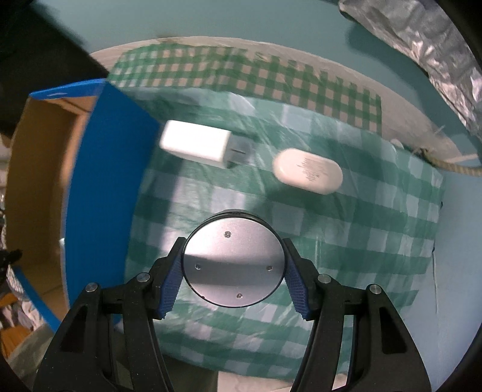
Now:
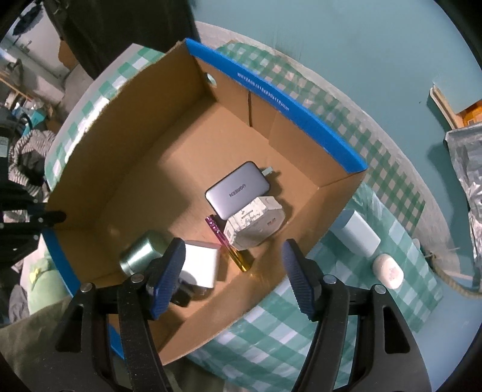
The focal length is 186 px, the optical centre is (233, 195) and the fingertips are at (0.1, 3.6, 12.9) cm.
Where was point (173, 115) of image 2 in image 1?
[56, 143]
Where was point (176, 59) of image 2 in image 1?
[34, 109]
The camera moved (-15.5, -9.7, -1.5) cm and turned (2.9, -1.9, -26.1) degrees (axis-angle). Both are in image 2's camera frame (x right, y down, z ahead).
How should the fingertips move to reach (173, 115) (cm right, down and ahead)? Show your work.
Same point in image 1: (56, 143)
Lens distortion: too large to triangulate
Depth by eye ~ 24.3 cm
Right of the camera ~ -8.7 cm
Down from the camera ~ -11.5 cm
Offset = (right, down, depth) - fingertips = (-8.7, -11.5, 24.3) - (0.1, 3.6, 12.9) = (-8.8, -15.1, 11.4) cm
Would the fingertips close on that exact spot? no
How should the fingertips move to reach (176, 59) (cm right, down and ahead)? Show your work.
Same point in image 1: (34, 109)
Lens distortion: too large to triangulate
Depth by eye ~ 16.6 cm
Right of the camera ~ -6.6 cm
Down from the camera ~ -15.6 cm
Offset = (right, down, depth) - fingertips = (-6.6, -15.6, 16.6) - (0.1, 3.6, 12.9) = (-6.7, -19.2, 3.7) cm
Would the fingertips close on that exact spot? no
